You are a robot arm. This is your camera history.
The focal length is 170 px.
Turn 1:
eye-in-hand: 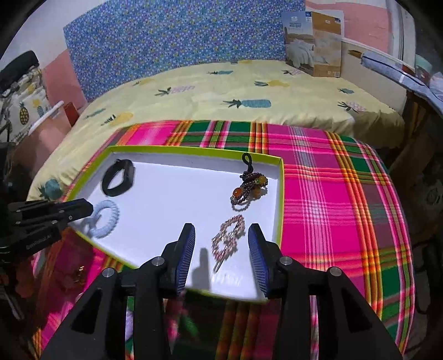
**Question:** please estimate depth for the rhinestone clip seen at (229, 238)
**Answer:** 0.160 m.

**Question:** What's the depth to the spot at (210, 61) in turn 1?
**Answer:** 1.047 m.

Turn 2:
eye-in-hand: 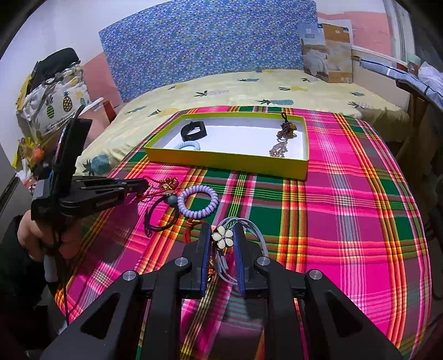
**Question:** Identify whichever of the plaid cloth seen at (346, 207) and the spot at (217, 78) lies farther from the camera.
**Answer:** The spot at (217, 78).

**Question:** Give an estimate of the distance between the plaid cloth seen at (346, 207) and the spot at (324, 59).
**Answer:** 1.347 m.

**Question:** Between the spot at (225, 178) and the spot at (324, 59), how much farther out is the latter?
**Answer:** 0.594 m.

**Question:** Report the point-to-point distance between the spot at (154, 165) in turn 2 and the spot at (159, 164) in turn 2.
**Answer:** 0.012 m.

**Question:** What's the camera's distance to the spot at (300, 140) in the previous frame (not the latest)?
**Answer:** 0.252 m.

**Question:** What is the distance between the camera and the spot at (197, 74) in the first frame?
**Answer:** 0.916 m.

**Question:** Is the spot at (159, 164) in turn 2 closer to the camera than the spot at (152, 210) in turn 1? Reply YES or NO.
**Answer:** NO.

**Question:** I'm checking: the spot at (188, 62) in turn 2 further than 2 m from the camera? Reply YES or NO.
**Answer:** NO.

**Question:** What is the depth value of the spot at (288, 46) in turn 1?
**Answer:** 0.948 m.

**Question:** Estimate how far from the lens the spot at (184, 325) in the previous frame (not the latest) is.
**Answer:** 0.108 m.

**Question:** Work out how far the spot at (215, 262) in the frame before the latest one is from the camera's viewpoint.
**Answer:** 0.146 m.

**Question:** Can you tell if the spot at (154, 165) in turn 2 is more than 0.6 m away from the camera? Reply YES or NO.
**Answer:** NO.

